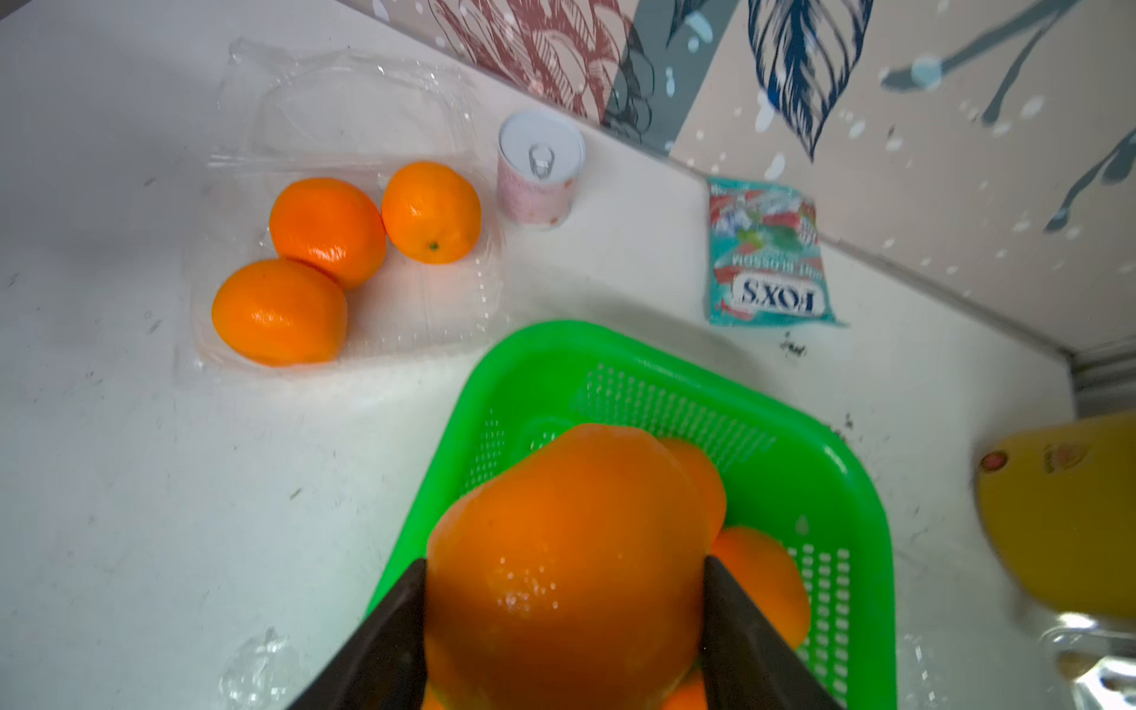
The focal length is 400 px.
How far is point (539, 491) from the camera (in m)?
0.08
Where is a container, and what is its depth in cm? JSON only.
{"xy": [565, 373], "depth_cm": 26.3}
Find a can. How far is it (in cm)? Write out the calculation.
Location: (538, 139)
Edge pixels: (498, 167), (580, 170)
Apparent size = sqrt((580 - 498)^2 + (170 - 167)^2) = 82 px
True size: about 6.9 cm
Depth = focal length * true size / apparent size = 400 * 6.9 / 82 = 33.7 cm
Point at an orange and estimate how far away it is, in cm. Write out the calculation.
Location: (325, 223)
Edge pixels: (311, 265), (353, 185)
Apparent size = sqrt((353 - 311)^2 + (265 - 185)^2) = 90 px
True size: about 6.3 cm
Depth = focal length * true size / apparent size = 400 * 6.3 / 90 = 28.0 cm
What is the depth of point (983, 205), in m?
0.40
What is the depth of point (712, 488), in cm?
26.3
